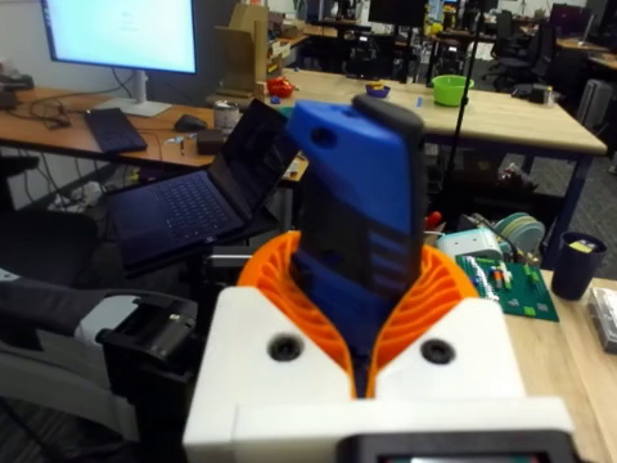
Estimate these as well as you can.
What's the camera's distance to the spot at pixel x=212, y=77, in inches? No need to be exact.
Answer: 91 in
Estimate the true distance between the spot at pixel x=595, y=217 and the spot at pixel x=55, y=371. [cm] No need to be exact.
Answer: 347 cm
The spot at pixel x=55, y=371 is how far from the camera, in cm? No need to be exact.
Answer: 43 cm
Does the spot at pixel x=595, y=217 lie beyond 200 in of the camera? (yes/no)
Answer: no
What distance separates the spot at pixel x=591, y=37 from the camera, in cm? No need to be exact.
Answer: 551 cm
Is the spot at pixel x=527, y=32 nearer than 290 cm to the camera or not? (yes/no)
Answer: no
